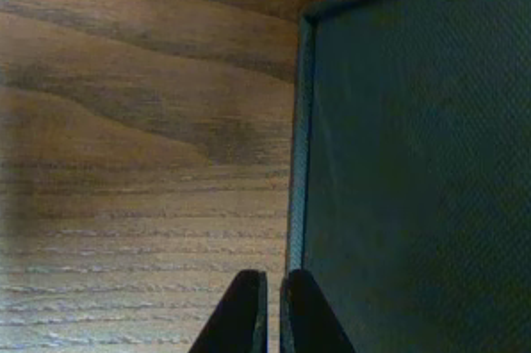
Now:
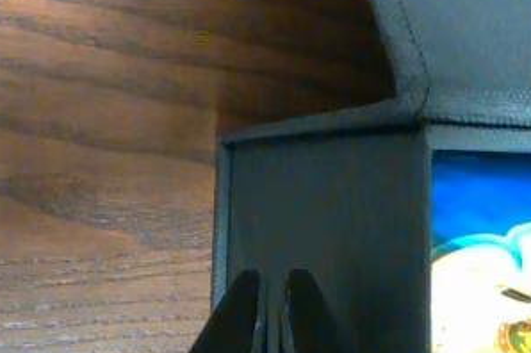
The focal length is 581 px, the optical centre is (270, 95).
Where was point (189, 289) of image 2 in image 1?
[253, 206]
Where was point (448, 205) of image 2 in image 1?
out of view
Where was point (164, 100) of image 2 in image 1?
[231, 5]
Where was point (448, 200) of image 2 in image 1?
out of view
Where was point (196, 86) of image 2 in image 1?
out of view
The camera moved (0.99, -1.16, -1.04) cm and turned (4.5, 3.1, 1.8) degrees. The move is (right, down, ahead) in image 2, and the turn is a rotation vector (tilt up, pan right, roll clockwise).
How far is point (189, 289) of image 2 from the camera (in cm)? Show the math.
Match in image 1: (253, 206)
Lens distortion: small
With the camera's turn undone = (253, 206) rotated by (-4.5, -3.1, -1.8) degrees = (225, 256)
Parallax in x = 225 - 189 = 36 px
Pixels from centre = 225 - 270 = -45 px
Depth = (focal length · move right - pixels from centre · move ahead) / parallax = (581 · 0.99 - (-45) · (-1.04)) / 36 = (575.19 - 46.8) / 36 = 528.39 / 36 = 14.7 cm
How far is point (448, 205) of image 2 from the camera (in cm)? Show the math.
Match in image 1: out of view, so can't triangulate
Depth ≈ 13.3 cm
